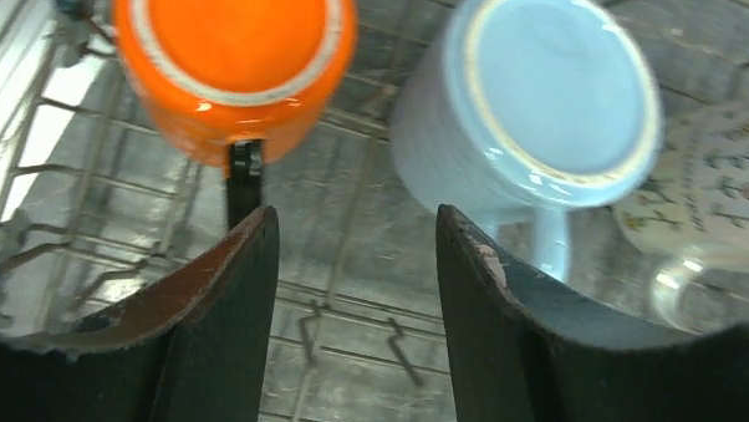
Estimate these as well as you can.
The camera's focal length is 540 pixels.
the orange mug at (235, 23) lateral offset from jaws: left by 0.042m
the orange mug at (235, 23) depth along approach from the fingertips: 0.072m
